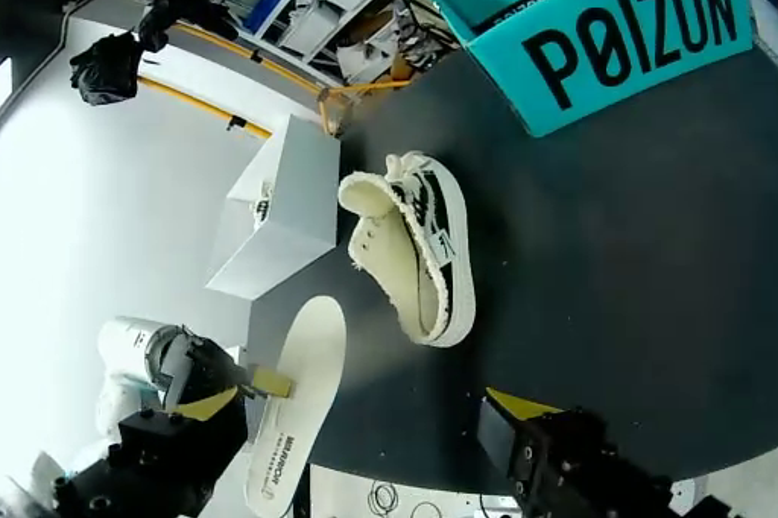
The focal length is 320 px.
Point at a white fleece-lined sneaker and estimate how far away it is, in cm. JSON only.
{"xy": [418, 214], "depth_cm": 31.6}
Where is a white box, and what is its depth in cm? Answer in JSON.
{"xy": [253, 257], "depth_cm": 61.0}
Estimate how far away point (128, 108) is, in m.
1.37
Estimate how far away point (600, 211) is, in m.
0.24
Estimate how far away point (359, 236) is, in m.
0.36
